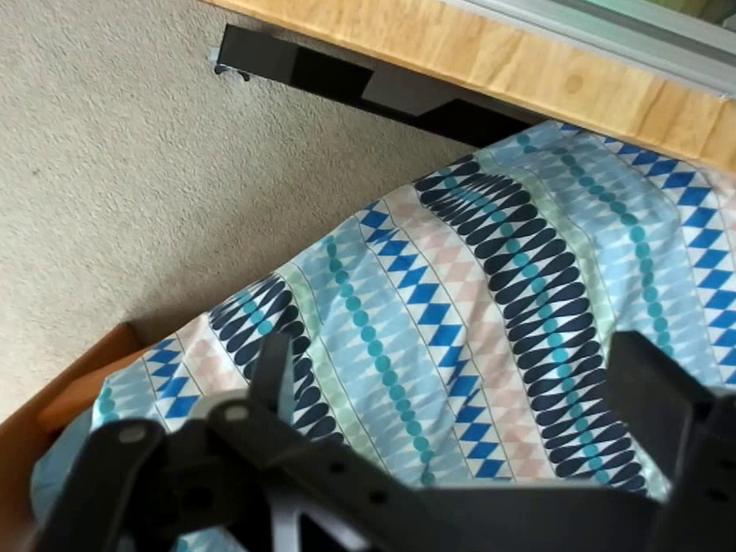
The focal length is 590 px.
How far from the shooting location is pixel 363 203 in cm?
121.7

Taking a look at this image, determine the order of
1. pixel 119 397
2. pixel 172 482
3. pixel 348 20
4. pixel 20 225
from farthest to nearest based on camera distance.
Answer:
pixel 20 225
pixel 119 397
pixel 348 20
pixel 172 482

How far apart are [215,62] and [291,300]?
69.5cm

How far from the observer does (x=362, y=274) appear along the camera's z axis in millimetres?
665

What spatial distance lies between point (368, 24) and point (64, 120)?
90.1 cm

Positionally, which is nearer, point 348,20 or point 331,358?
point 348,20

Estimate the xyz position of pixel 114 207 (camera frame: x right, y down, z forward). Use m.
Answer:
(-0.517, -0.140, 1.176)

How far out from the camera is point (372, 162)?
120.2 centimetres

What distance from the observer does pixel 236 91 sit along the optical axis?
1.152 meters

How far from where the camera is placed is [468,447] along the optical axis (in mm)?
659

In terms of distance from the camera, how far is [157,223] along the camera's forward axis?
1190 millimetres

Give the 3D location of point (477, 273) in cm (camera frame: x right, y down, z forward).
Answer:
(11.8, -0.3, 64.3)

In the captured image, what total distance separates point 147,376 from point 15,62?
83.4 centimetres

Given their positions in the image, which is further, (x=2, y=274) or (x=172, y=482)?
(x=2, y=274)

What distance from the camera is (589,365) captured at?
682 mm

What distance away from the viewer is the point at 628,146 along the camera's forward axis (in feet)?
2.386

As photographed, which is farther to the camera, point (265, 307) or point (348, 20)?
point (265, 307)

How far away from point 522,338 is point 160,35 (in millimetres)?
908

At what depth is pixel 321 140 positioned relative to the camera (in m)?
1.186

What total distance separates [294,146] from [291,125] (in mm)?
43

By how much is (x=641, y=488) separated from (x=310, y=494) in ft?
2.252

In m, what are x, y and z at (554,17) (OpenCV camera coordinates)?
(0.144, -0.201, 0.462)

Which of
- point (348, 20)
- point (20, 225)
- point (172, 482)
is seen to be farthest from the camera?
point (20, 225)
